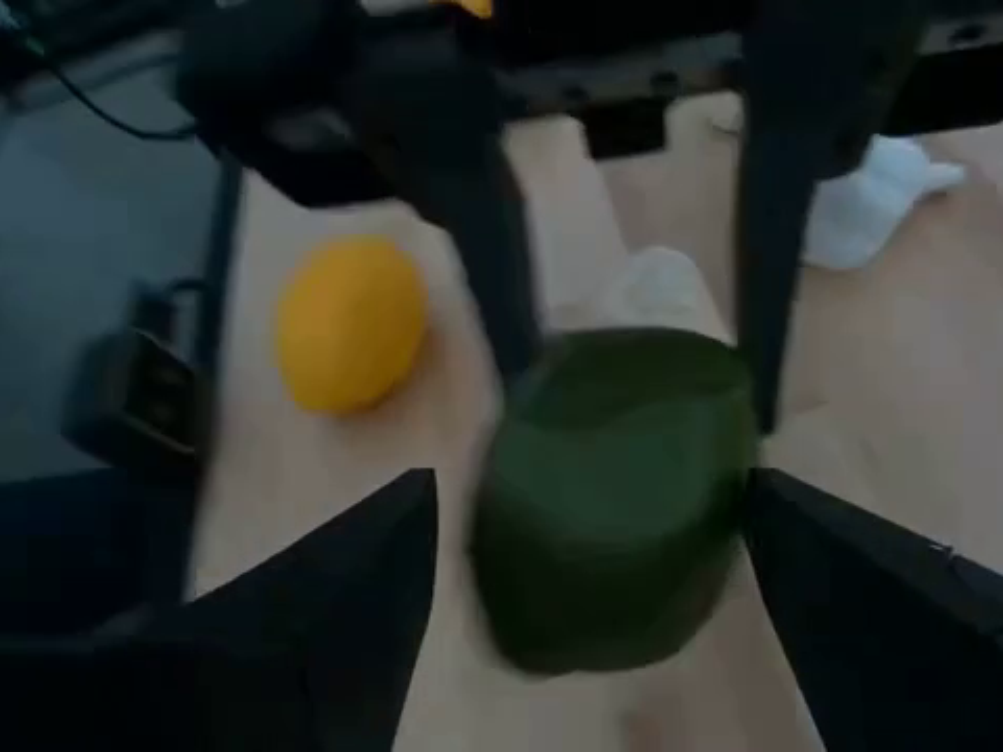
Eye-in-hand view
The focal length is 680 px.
How wide does the yellow lemon at pixel column 354, row 295 measure?
=> 5.7 cm
